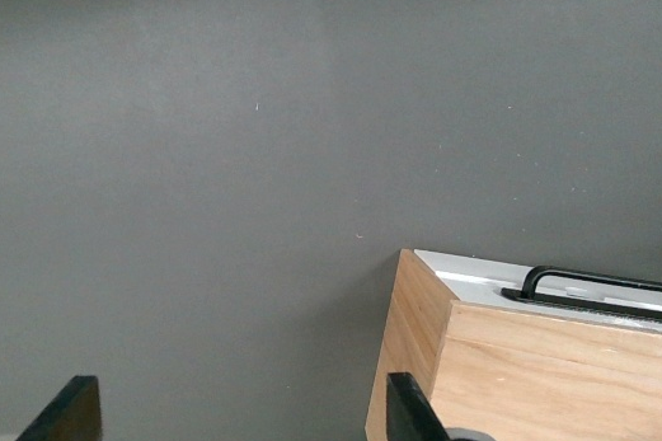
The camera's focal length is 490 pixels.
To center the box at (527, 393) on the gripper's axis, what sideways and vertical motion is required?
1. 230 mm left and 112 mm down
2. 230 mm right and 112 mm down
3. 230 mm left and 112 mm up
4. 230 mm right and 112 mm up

2. 230 mm right and 112 mm down

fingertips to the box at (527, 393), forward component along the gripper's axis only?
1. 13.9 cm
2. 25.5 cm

2. 25.5 cm

